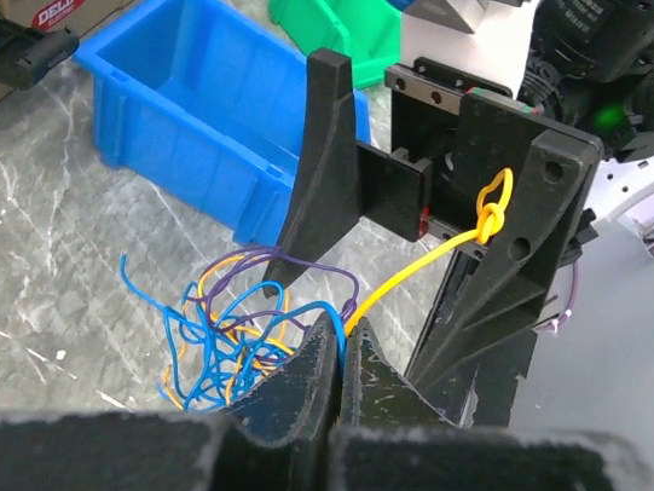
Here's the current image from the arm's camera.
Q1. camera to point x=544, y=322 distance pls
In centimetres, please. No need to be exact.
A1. 60

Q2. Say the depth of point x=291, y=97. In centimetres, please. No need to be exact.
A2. 54

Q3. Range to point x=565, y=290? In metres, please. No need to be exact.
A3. 0.65

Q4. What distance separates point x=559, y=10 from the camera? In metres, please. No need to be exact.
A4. 0.24

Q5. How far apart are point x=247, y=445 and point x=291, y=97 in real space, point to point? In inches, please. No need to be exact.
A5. 21

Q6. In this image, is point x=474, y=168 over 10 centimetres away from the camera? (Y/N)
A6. Y

